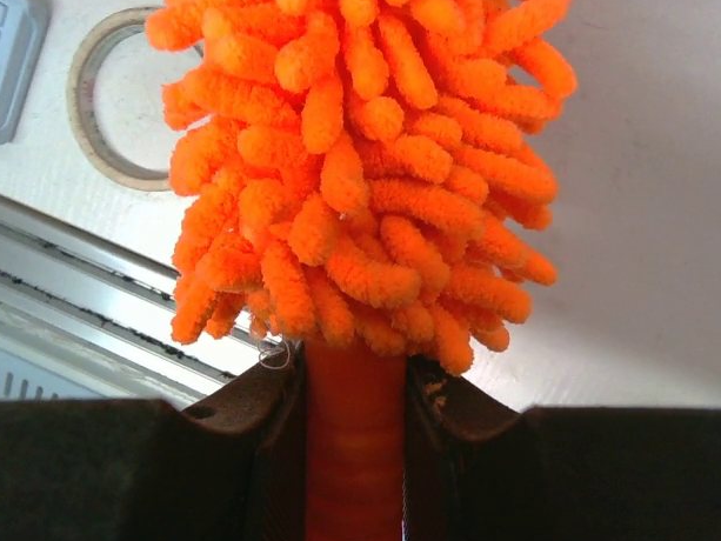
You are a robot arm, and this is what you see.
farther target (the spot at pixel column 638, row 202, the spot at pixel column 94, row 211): The spot at pixel column 94, row 211
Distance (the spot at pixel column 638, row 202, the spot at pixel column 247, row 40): 8.2 inches
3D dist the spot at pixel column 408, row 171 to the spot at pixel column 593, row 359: 7.7 inches
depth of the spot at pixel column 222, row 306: 4.0 inches
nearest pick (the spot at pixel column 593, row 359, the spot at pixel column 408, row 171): The spot at pixel column 408, row 171
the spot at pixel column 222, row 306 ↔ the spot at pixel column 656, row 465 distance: 3.4 inches
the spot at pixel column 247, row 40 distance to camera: 3.4 inches
